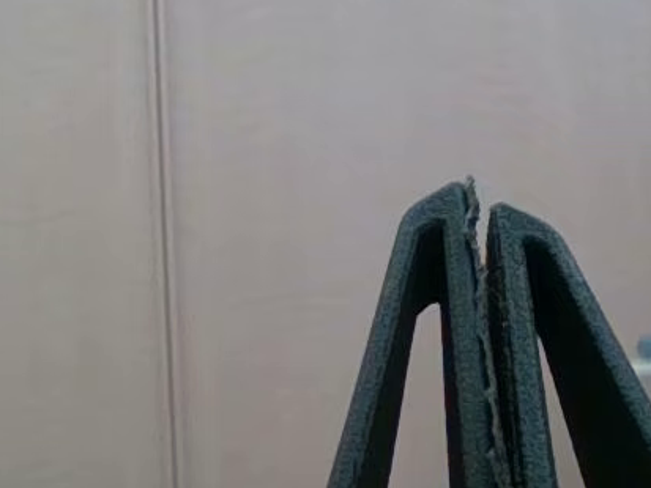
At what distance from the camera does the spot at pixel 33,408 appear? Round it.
5 ft
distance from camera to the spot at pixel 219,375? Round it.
5 ft
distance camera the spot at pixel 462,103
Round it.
5 ft
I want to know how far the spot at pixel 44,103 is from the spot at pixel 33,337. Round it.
1 ft
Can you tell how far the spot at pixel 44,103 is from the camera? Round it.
5 ft
